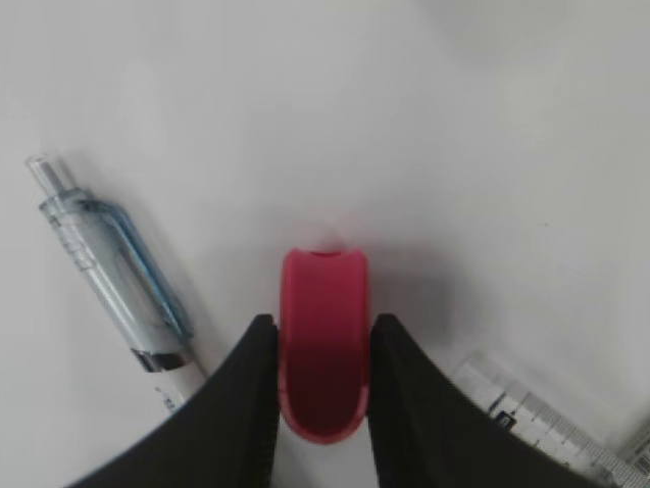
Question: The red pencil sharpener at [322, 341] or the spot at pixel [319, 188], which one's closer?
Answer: The red pencil sharpener at [322, 341]

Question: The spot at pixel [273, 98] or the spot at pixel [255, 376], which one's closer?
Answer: The spot at pixel [255, 376]

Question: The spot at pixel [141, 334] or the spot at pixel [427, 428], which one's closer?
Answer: The spot at pixel [427, 428]

